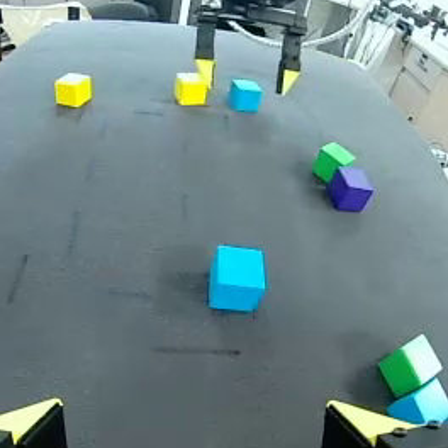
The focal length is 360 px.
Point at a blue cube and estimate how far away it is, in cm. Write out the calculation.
Pixel: (238, 272)
Opposite edges: (235, 309), (241, 248)
Size in pixels = √((241 - 235)² + (309 - 248)²) = 61 px
True size ≈ 4.0 cm
Distance = focal length × true size / size in pixels = 360 × 4.0 / 61 = 23.6 cm
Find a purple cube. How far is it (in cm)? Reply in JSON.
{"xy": [348, 190], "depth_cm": 29.8}
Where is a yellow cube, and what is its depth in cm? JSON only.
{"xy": [72, 89], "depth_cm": 34.3}
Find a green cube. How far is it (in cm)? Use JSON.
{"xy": [411, 365], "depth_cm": 20.1}
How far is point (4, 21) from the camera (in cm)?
111.3
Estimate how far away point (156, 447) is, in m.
0.18
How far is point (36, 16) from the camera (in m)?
1.09
